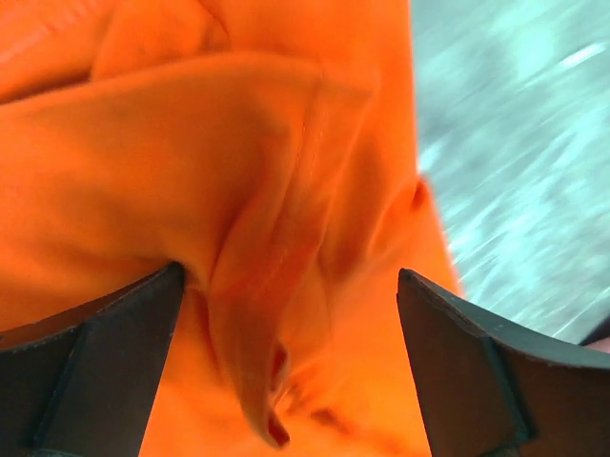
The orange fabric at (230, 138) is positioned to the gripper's left.
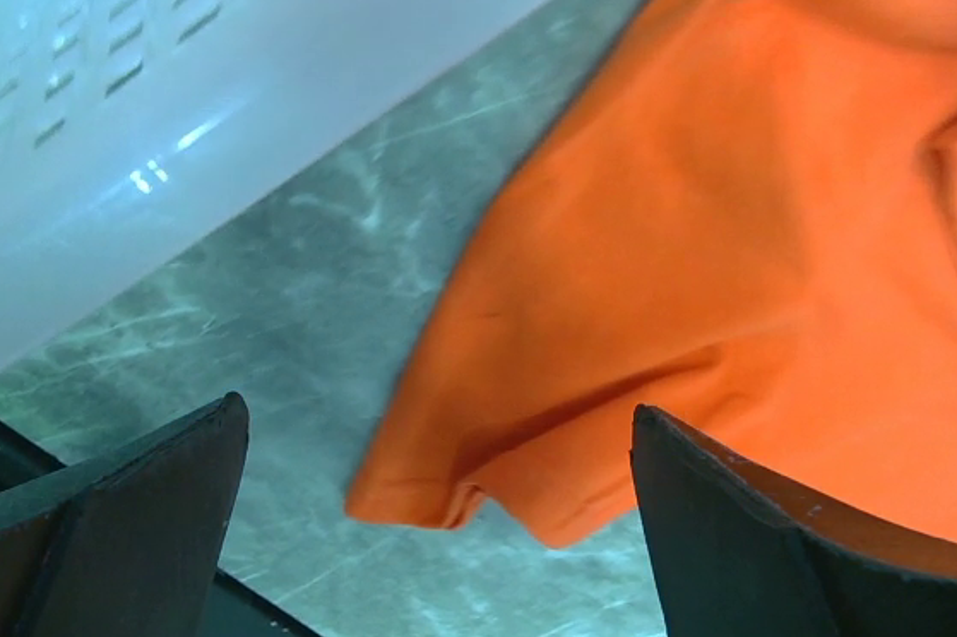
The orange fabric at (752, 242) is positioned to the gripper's right.
